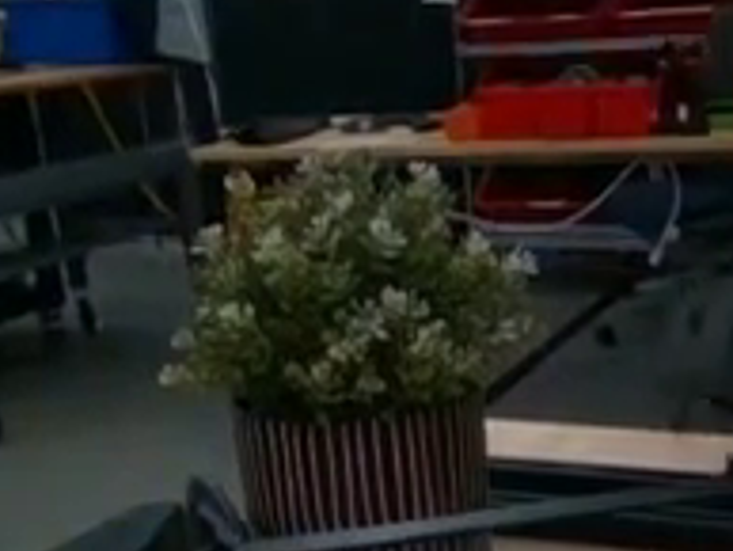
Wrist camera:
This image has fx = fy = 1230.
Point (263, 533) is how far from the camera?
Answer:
I'd estimate 0.65 m.
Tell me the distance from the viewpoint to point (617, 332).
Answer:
Somewhere near 3.68 m.
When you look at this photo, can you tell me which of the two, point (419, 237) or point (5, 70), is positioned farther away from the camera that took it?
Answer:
The more distant is point (5, 70).
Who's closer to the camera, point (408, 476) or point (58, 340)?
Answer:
I'd say point (408, 476).
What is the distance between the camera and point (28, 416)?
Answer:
4.03 m, roughly.
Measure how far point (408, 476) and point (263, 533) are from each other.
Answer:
Just about 0.09 m.
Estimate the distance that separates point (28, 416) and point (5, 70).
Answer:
approx 1.08 m
